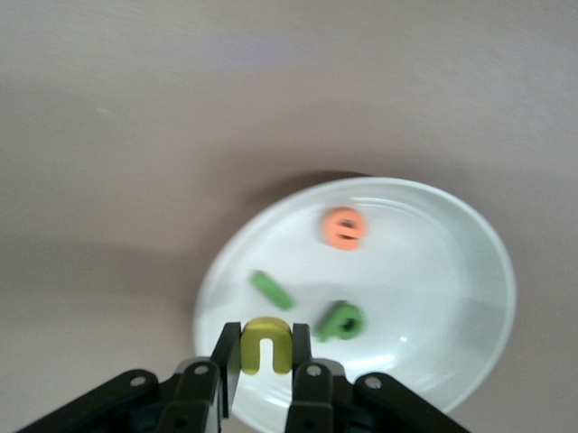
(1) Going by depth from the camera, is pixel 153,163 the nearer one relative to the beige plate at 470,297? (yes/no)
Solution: Yes.
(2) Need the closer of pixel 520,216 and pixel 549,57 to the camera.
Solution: Pixel 549,57.
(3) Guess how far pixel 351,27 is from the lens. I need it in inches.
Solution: 7 inches.
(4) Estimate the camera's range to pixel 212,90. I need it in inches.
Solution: 7 inches.
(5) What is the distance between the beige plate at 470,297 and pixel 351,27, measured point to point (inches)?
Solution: 7 inches.
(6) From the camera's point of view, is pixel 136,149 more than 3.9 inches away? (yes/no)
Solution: Yes.
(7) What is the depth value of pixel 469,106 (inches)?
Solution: 8 inches.
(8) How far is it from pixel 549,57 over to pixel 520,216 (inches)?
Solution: 4 inches.
